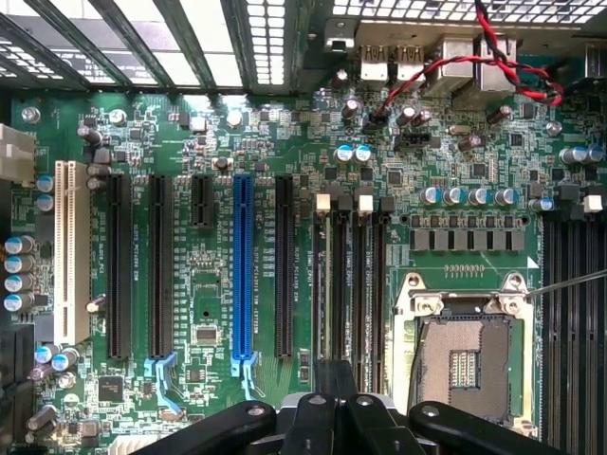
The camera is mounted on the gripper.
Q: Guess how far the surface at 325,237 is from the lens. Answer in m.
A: Its depth is about 0.19 m.
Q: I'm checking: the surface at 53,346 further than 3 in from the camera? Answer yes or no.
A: Yes
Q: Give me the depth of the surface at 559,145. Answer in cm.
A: Its depth is about 20 cm.
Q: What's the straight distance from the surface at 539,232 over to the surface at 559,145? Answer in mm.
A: roughly 49 mm
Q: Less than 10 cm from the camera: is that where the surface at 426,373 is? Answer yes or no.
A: No
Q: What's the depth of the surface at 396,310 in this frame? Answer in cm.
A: Roughly 19 cm.
